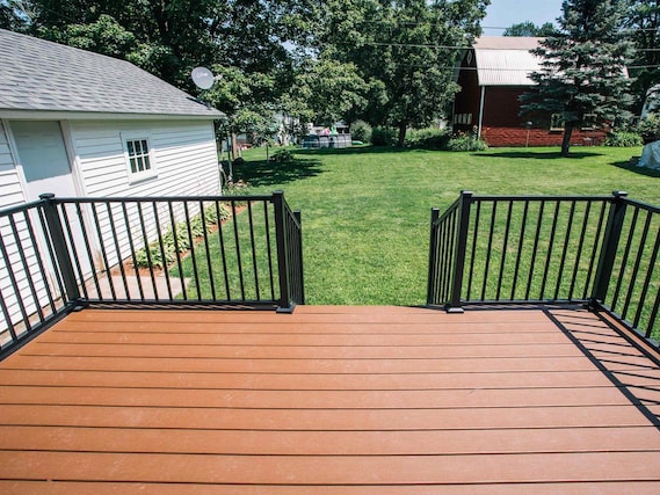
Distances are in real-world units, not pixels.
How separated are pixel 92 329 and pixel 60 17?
588 inches

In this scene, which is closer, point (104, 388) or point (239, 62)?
point (104, 388)

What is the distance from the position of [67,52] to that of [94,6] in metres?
6.33

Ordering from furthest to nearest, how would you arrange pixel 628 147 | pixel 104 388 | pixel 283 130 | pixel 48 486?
pixel 628 147 → pixel 283 130 → pixel 104 388 → pixel 48 486

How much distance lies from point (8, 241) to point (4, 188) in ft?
1.96

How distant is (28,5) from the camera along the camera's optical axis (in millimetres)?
16771

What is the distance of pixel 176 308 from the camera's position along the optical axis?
3305 millimetres

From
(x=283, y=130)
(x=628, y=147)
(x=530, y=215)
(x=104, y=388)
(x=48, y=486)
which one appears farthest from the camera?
(x=628, y=147)

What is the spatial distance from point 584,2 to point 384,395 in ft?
65.1

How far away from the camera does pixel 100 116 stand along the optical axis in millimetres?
5844

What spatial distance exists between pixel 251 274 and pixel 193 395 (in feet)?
11.2

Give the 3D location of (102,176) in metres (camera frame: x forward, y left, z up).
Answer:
(6.28, 3.67, 1.15)

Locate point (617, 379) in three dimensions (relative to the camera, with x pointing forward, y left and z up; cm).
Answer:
(222, -175, -80)

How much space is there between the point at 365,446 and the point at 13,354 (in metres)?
2.50

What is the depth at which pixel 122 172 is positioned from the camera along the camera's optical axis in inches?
268

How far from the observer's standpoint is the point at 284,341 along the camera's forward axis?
9.01ft

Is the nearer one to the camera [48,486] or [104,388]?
[48,486]

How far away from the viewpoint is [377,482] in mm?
1642

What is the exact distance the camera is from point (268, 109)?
12.6 meters

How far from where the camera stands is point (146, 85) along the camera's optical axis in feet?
30.5

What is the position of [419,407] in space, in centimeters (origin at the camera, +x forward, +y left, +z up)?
(207, -50, -89)

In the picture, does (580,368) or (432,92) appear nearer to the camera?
(580,368)

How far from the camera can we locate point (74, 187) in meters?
5.67
